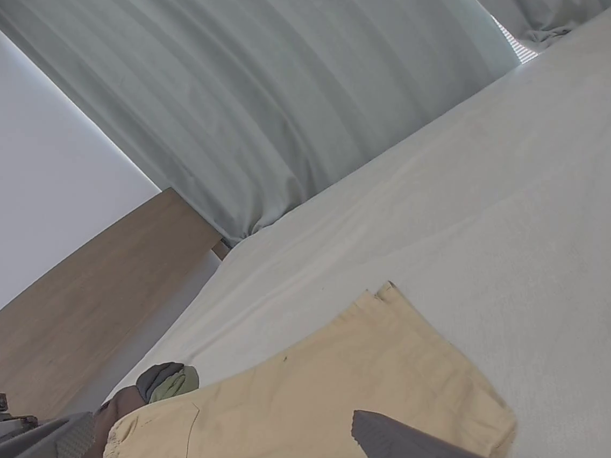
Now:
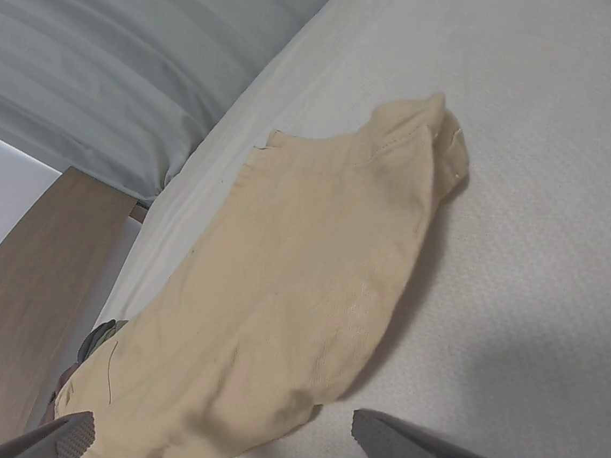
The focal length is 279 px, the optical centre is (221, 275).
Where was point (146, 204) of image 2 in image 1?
[229, 243]
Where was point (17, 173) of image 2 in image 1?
[118, 179]
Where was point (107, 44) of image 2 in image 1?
[236, 89]
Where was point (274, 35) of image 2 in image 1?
[395, 125]
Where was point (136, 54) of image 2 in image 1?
[261, 106]
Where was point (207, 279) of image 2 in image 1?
[297, 402]
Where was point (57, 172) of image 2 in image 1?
[157, 188]
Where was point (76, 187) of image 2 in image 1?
[171, 209]
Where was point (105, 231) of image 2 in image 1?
[185, 259]
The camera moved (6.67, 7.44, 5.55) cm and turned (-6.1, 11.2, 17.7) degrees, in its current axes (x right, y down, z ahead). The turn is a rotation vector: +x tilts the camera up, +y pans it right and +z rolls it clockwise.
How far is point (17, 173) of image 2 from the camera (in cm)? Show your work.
In image 1: (118, 179)
Lens distortion: too large to triangulate
Estimated depth ~ 112.1 cm
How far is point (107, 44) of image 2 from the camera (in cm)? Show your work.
In image 1: (236, 89)
Lens distortion: too large to triangulate
Estimated depth ~ 81.7 cm
